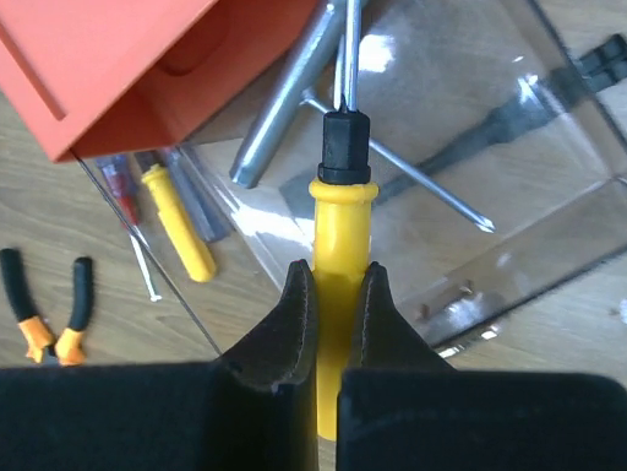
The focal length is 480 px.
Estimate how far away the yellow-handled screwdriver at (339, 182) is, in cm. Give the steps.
Physical size ≈ 1.6 cm
Endpoints: (314, 179), (376, 187)
Apparent size = sqrt((376 - 314)^2 + (187 - 179)^2) = 63 px
Depth = focal length * physical size / apparent size = 480 * 1.6 / 63 = 12.2 cm
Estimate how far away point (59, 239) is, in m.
0.372
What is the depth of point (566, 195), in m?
0.269
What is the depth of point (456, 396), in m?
0.033
